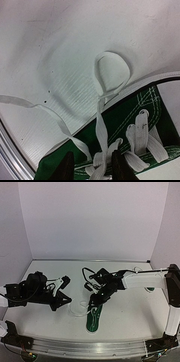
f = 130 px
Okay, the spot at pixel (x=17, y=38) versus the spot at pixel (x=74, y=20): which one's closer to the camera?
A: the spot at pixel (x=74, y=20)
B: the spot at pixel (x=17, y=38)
A
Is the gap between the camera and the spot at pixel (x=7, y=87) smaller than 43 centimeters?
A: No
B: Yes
B
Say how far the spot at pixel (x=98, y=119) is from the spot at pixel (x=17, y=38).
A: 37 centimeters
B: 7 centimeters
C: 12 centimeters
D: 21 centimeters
D
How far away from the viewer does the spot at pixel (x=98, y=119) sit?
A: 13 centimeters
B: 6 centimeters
A
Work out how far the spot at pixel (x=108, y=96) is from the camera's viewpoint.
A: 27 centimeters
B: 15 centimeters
B
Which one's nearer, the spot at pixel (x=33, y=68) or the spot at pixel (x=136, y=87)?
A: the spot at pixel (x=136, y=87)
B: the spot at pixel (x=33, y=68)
A
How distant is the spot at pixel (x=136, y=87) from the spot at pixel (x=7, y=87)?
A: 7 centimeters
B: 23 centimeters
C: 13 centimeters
B
